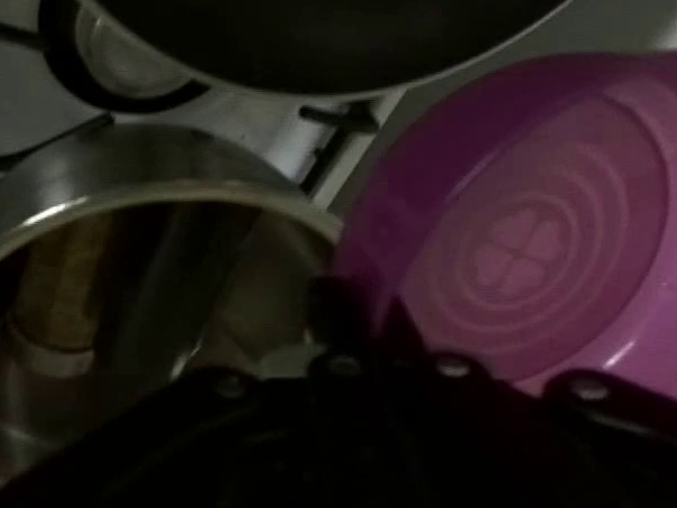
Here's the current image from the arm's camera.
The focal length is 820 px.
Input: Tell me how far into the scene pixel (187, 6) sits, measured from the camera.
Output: about 25.4 centimetres
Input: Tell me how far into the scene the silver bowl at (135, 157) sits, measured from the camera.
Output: about 25.9 centimetres
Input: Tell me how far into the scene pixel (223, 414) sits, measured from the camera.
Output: about 11.3 centimetres
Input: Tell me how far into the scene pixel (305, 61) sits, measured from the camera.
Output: about 29.1 centimetres
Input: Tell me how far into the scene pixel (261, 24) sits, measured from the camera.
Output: about 28.1 centimetres
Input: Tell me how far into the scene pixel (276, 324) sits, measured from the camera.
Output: about 34.3 centimetres
